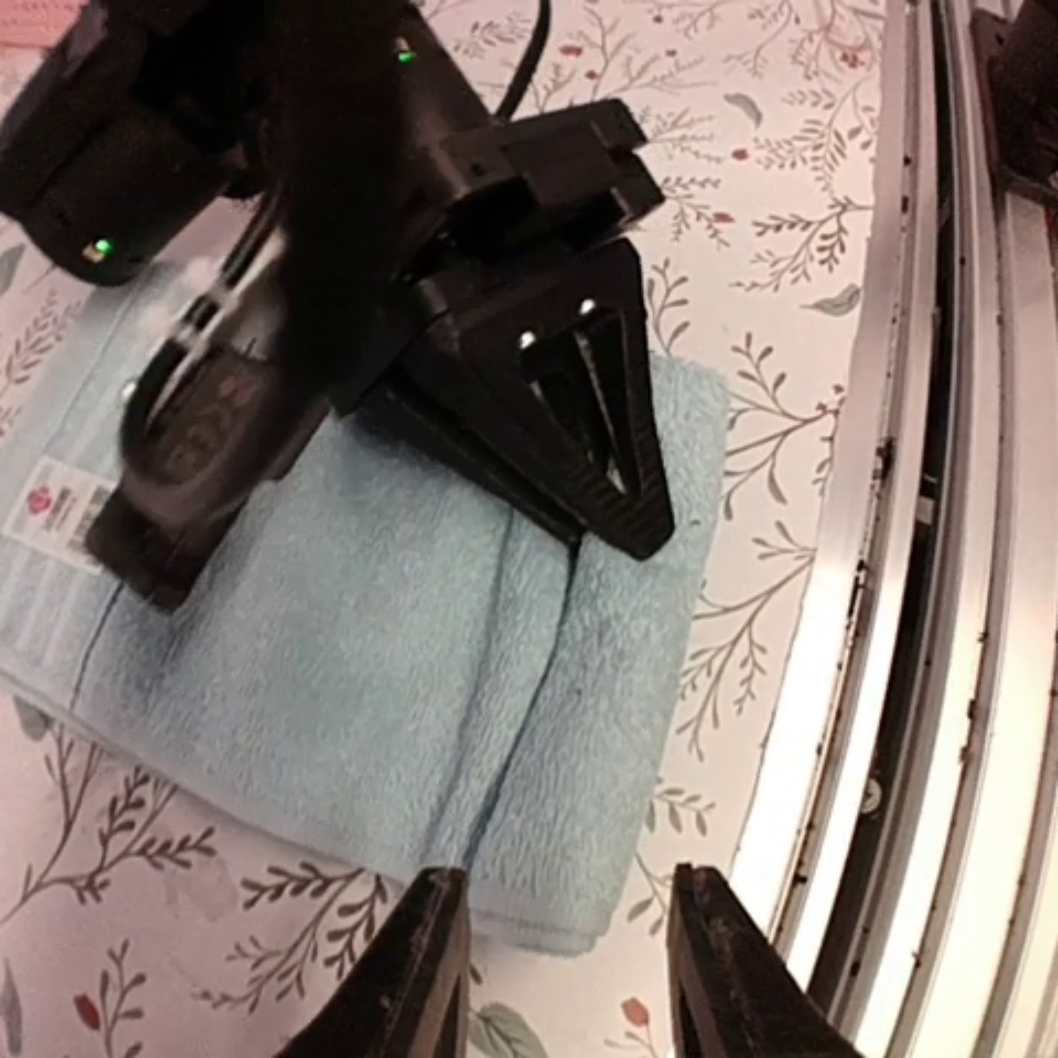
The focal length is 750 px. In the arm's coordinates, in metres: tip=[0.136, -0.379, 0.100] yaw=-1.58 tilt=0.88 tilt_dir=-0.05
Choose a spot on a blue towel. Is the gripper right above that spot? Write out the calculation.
Blue towel: pixel (395, 682)
Spot straight below the gripper: (556, 878)
Gap right in the picture ≈ -0.041 m
Gap up in the picture ≈ 0.049 m
Picture right, in the arm's axes = (cos(yaw), sin(yaw)) = (cos(-1.58), sin(-1.58)) = (-0.009, -1.000)
Picture up, in the arm's axes = (-sin(yaw), cos(yaw)) = (1.000, -0.009)
Move = gap right × picture right + gap up × picture up = -0.041 × (-0.009, -1.000) + 0.049 × (1.000, -0.009) = (0.049, 0.041) m
New position = tip + move = (0.136, -0.379) + (0.049, 0.041) = (0.185, -0.338) m
Distance to move = √(0.049² + 0.041²) = 0.064 m
Lined up (within 0.02 m)? 0.064 ≥ 0.02, so no
